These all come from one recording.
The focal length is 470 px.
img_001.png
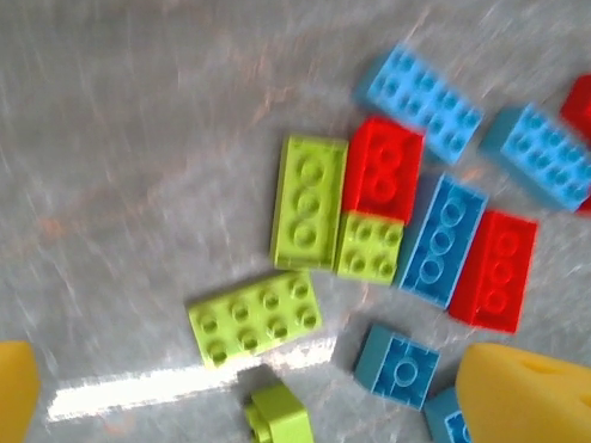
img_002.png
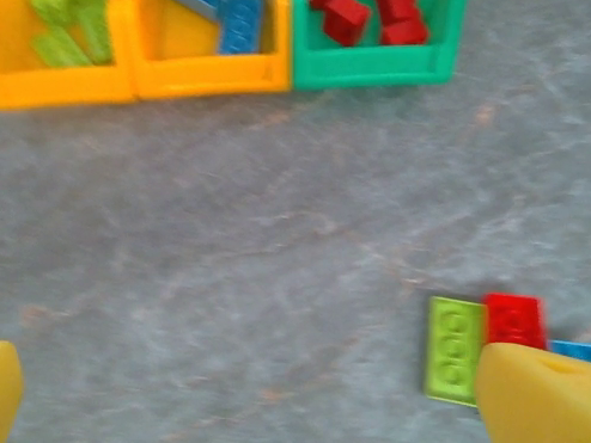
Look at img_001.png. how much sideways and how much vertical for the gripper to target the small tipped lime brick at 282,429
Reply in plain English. The end effector points straight at the small tipped lime brick at 282,429 after shifting 1.7 centimeters to the right and 11.9 centimeters down.
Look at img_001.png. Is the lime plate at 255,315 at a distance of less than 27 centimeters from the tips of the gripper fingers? yes
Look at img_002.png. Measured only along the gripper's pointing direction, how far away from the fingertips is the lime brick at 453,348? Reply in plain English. Moving straight along its axis, the tool tip reaches the level of the lime brick at 453,348 after 16.2 centimeters.
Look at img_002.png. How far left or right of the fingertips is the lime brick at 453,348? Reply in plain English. I need to move sideways to line up with the lime brick at 453,348, and the move is 13.5 centimeters to the right.
